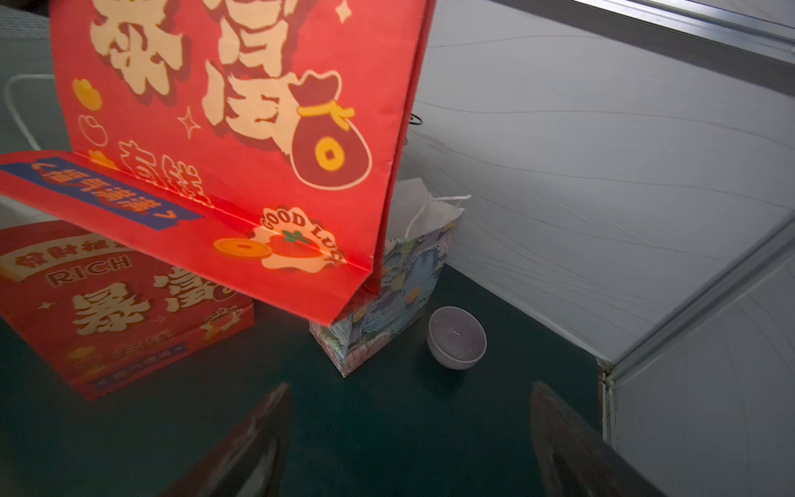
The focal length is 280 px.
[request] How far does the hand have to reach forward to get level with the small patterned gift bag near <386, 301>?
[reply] About 0.29 metres
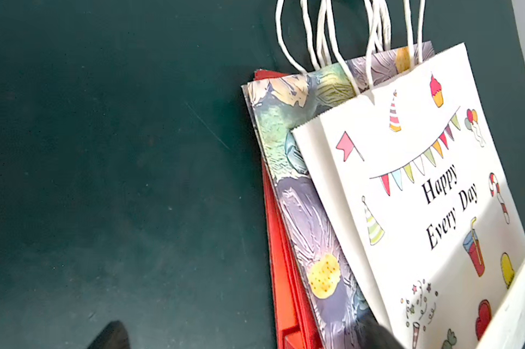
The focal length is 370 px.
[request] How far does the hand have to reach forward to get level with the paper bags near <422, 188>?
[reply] About 0.16 metres
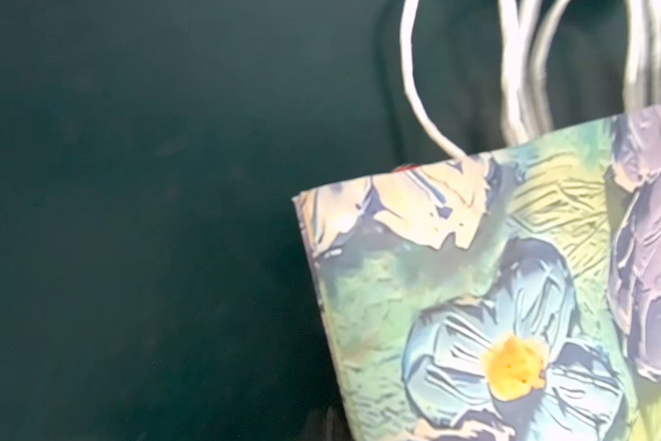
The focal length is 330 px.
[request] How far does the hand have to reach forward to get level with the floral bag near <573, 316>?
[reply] About 0.02 metres
